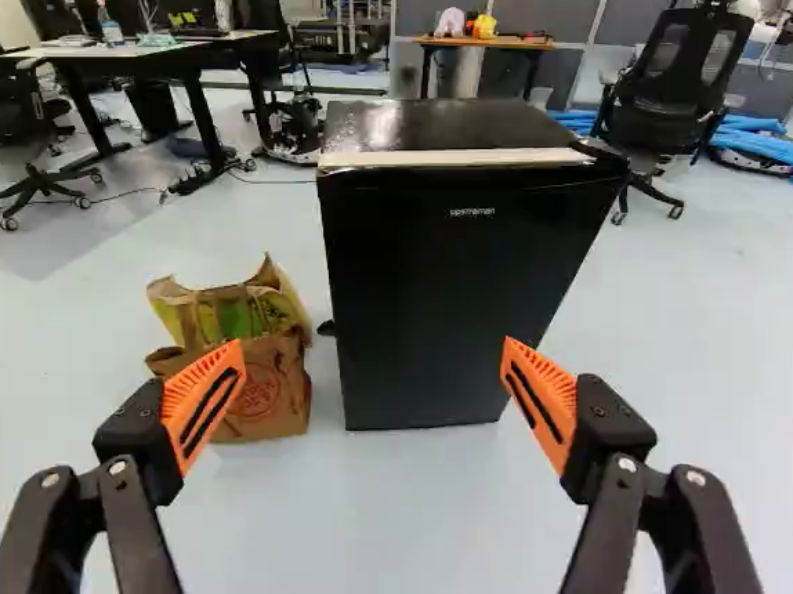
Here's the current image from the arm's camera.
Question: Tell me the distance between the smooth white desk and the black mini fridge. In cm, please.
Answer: About 188.4 cm, straight-line.

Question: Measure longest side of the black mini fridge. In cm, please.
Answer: It's about 86.2 cm long.

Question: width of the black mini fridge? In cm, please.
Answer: My estimate is 45.0 cm.

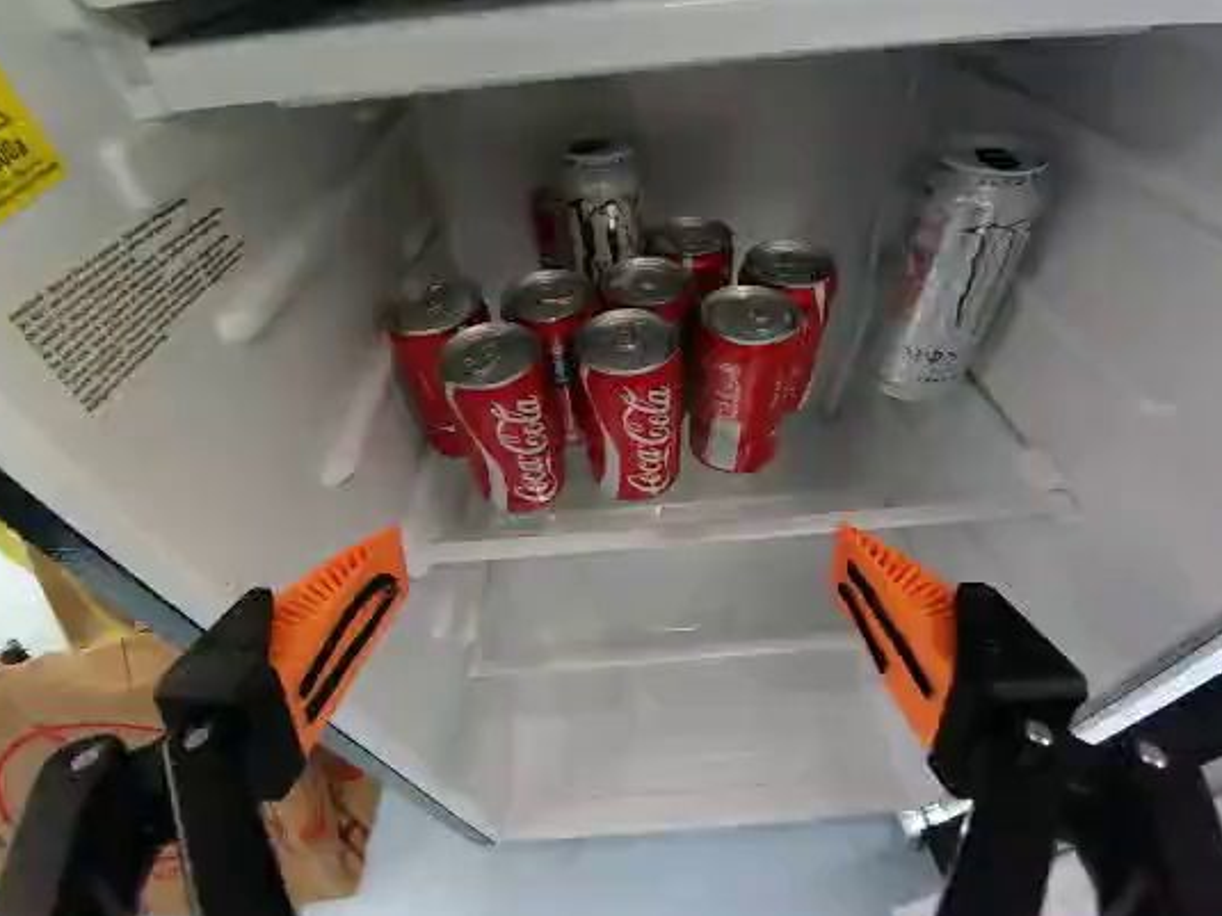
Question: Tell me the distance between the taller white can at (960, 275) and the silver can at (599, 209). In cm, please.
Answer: About 21.6 cm, straight-line.

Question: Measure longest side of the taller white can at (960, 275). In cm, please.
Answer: It's about 15.7 cm long.

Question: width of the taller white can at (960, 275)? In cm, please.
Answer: My estimate is 5.9 cm.

